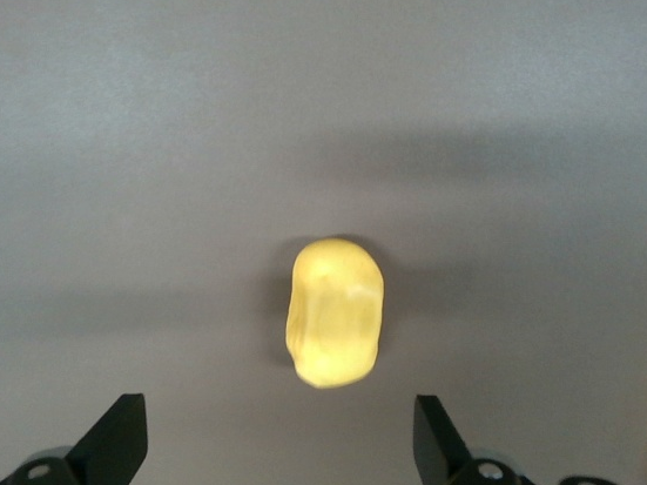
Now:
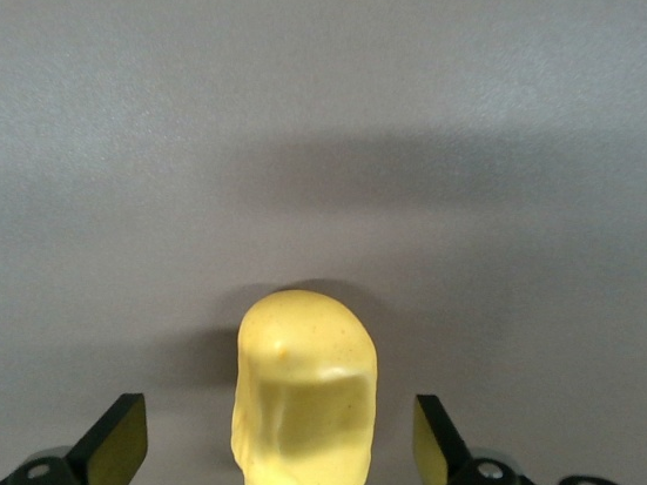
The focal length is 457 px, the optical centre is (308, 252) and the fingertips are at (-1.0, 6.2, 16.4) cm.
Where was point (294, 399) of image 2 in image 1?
[329, 306]
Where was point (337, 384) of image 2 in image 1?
[357, 298]
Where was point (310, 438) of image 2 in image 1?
[339, 331]
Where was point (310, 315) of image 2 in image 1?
[342, 253]
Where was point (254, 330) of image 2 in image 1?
[305, 262]
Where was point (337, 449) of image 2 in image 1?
[356, 338]
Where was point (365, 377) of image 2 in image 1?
[376, 295]
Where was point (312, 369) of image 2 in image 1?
[342, 287]
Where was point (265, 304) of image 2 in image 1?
[313, 246]
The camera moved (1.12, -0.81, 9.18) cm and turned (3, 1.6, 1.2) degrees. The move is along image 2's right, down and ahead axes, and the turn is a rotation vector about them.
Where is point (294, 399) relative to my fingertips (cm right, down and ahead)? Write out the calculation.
In image 1: (329, 306)
Lens distortion: small
Corrected for the turn = (329, 306) rotated by (-3, -1.6, -1.2) degrees = (318, 330)
Parallax in y = 330 − 399 = -69 px
Pixels from centre = 330 − 252 = 78 px
Depth = (focal length × move down − pixels from centre × move ahead) / parallax = (457 × (-0.81) − 78 × 9.18) / (-69) = (-370.17 − 716.04) / (-69) = -1086.21 / (-69) = 15.7 cm
Right of the camera = (x − centre x) × depth / focal length = (294 − 308) × 15.7 / 457 = -0.5 cm
Down from the camera = (y − centre y) × depth / focal length = (399 − 252) × 15.7 / 457 = 5.1 cm
From the fingertips = (right, down, depth) − fingertips = (-0.5, 5.1, 15.7) − (-1.0, 6.2, 16.4) = (0.5, -1.1, -0.7) cm
Between the fingers? maybe
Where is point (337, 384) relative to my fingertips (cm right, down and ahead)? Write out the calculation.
In image 1: (357, 298)
Lens distortion: small
Corrected for the turn = (357, 298) rotated by (-3, -1.6, -1.2) degrees = (346, 321)
Parallax in y = 321 − 384 = -63 px
Pixels from centre = 321 − 252 = 69 px
Depth = (focal length × move down − pixels from centre × move ahead) / parallax = (457 × (-0.81) − 69 × 9.18) / (-63) = (-370.17 − 633.42) / (-63) = -1003.59 / (-63) = 15.9 cm
Right of the camera = (x − centre x) × depth / focal length = (337 − 308) × 15.9 / 457 = 1.0 cm
Down from the camera = (y − centre y) × depth / focal length = (384 − 252) × 15.9 / 457 = 4.6 cm
From the fingertips = (right, down, depth) − fingertips = (1.0, 4.6, 15.9) − (-1.0, 6.2, 16.4) = (2.0, -1.6, -0.5) cm
Between the fingers? maybe
